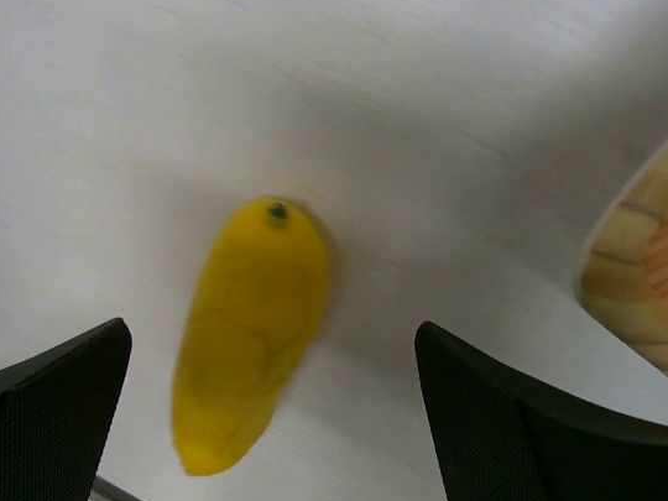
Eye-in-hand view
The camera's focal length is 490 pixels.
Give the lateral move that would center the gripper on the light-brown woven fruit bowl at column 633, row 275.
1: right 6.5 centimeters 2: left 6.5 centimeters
1: right 6.5 centimeters
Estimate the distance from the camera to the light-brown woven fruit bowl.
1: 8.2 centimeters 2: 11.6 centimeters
1: 8.2 centimeters
